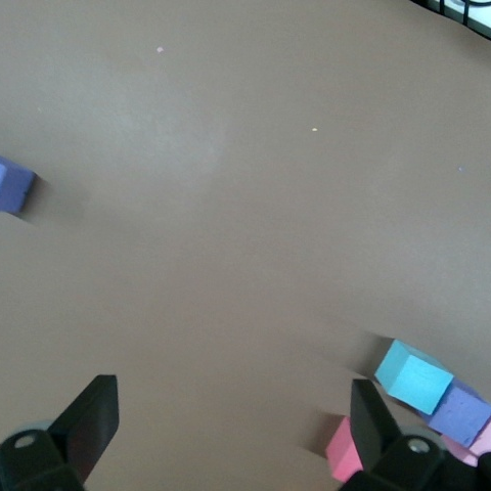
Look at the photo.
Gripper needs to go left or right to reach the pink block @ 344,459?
Going by the photo, right.
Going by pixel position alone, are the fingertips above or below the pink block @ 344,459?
The fingertips appear above the pink block @ 344,459 in the photo.
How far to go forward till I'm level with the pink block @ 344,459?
Around 31.2 centimeters to go.
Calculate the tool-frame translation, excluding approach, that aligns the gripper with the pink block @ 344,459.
Move 11.6 centimeters to the right and 23.0 centimeters down.
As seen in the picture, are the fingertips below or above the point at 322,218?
The fingertips appear below the point at 322,218 in the picture.
